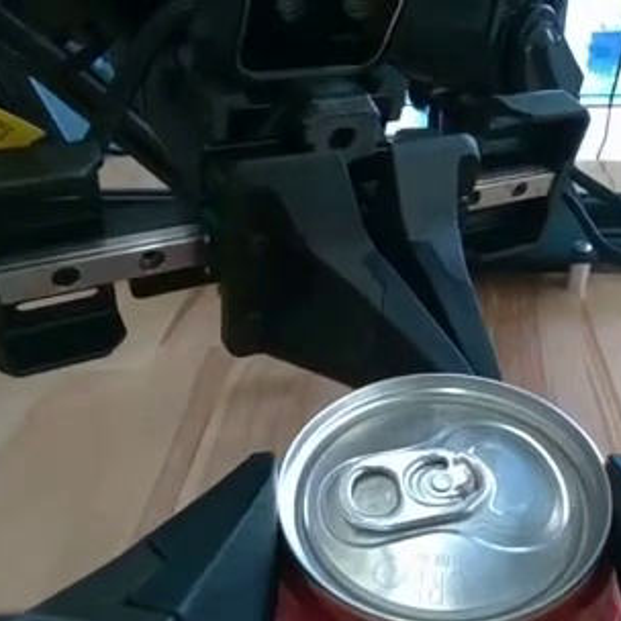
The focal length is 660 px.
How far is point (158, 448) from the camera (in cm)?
28.6
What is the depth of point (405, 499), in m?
0.097
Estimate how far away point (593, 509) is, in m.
0.097
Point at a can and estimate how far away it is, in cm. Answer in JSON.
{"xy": [450, 615], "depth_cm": 8.5}
